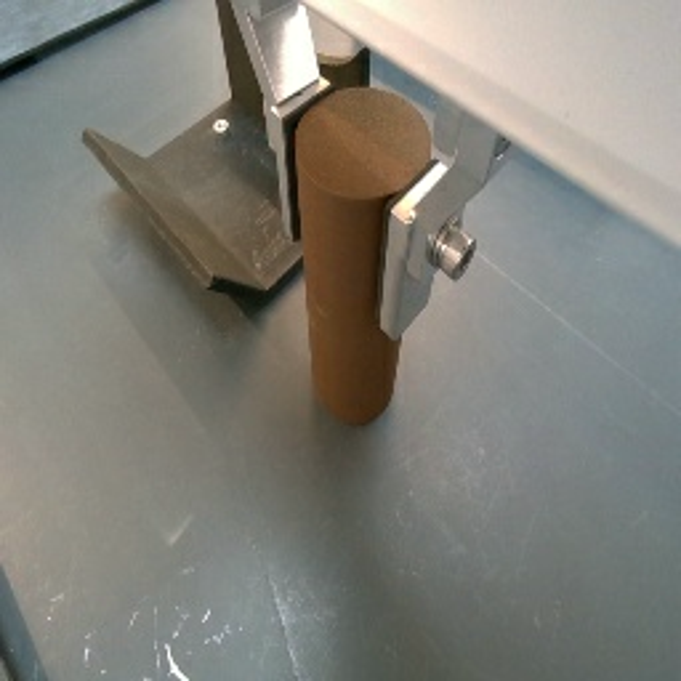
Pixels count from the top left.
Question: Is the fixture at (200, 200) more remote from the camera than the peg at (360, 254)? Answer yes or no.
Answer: yes

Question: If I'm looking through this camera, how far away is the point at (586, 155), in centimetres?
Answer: 6.6 cm

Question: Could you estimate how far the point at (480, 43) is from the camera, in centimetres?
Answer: 7.2 cm

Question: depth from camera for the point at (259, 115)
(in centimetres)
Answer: 27.4 cm

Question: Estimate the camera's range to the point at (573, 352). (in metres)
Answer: 0.207 m

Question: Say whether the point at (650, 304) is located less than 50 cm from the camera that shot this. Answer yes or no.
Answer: yes

